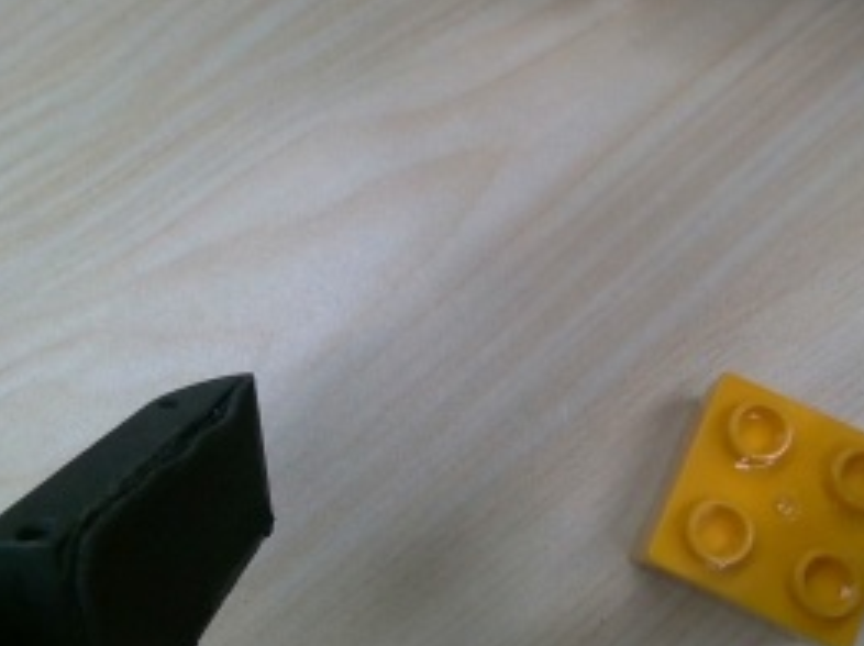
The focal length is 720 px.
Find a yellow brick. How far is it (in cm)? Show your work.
Position in the image: (770, 525)
Opposite edges: (743, 606), (828, 416)
Size in pixels = √((828 − 743)² + (606 − 416)²) = 208 px
True size ≈ 3.1 cm
Depth = focal length × true size / size in pixels = 720 × 3.1 / 208 = 10.7 cm
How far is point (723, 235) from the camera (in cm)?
13.9
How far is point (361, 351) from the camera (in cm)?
13.3
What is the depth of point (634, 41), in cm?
15.1
